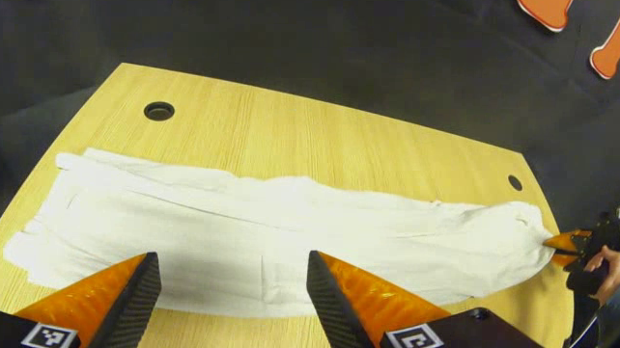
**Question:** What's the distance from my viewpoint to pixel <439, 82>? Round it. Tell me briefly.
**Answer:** Approximately 0.56 meters.

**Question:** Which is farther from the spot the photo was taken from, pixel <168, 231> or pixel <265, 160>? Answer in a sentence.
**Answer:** Pixel <265, 160> is farther.

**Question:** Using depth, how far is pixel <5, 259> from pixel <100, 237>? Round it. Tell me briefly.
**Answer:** 0.14 meters

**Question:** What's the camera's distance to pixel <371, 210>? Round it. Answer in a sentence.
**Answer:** It's 0.48 meters away.

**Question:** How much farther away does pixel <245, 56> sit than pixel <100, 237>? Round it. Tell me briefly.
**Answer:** Around 0.22 meters, I think.

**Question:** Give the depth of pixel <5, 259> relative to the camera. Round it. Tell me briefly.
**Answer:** About 0.22 meters.

